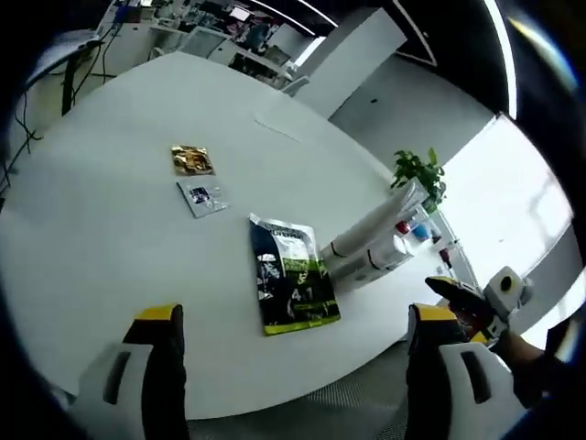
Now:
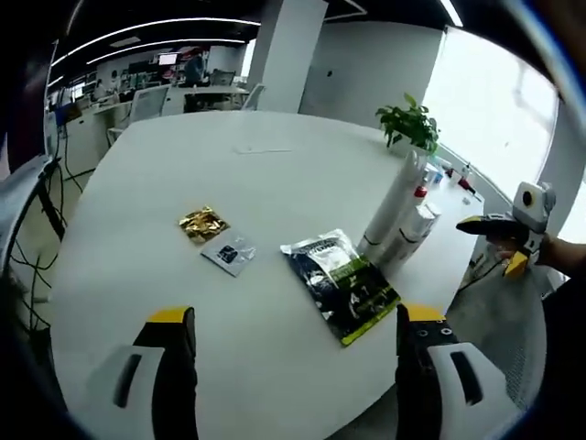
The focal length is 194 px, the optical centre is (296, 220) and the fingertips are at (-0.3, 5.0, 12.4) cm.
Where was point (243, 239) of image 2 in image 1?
[220, 190]
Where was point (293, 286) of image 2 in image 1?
[244, 254]
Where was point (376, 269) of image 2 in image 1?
[329, 279]
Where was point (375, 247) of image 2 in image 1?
[337, 259]
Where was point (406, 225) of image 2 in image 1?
[375, 249]
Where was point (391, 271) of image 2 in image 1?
[341, 288]
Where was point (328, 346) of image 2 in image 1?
[251, 327]
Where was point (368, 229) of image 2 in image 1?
[337, 239]
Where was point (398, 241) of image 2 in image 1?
[362, 262]
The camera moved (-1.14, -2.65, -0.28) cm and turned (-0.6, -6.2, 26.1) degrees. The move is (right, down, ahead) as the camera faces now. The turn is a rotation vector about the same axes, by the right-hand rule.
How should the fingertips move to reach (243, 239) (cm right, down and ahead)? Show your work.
Same point in image 1: (220, 190)
Lens distortion: small
Corrected for the turn = (220, 190) rotated by (0.6, 6.2, -26.1) degrees = (237, 220)
Shift in y = 220 - 239 = -19 px
Pixels from centre = 220 - 220 = 0 px
Depth = (focal length × move down - pixels from centre × move ahead) / shift = (194 × (-2.65) - 0 × (-0.28)) / (-19) = (-514.1 - 0) / (-19) = -514.1 / (-19) = 27.1 cm
Right of the camera ≈ -7.7 cm
Down from the camera ≈ 2.8 cm
From the fingertips = (right, down, depth) - fingertips = (-7.7, 2.8, 27.1) - (-0.3, 5.0, 12.4) = (-7.4, -2.2, 14.7) cm
Between the fingers? no
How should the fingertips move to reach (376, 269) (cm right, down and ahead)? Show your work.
Same point in image 1: (329, 279)
Lens distortion: too large to triangulate
Estimated depth ≈ 27.5 cm
Right of the camera ≈ 12.4 cm
Down from the camera ≈ 7.6 cm
From the fingertips = (right, down, depth) - fingertips = (12.4, 7.6, 27.5) - (-0.3, 5.0, 12.4) = (12.7, 2.6, 15.1) cm
Between the fingers? no
